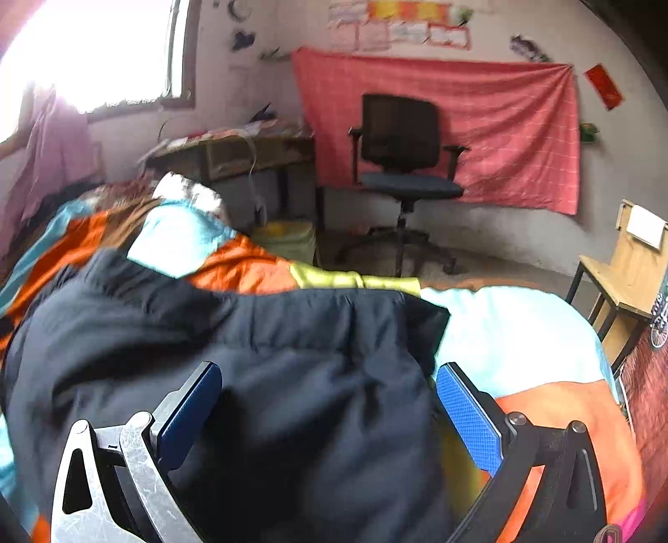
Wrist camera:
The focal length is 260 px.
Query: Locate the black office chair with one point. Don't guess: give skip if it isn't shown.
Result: (x=400, y=150)
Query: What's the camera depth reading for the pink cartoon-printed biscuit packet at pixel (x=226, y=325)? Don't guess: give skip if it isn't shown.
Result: skip
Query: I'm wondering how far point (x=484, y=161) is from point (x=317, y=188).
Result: ~1148 millimeters
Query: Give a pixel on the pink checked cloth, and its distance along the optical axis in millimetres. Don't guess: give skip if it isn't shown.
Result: (x=501, y=125), 1050 millimeters
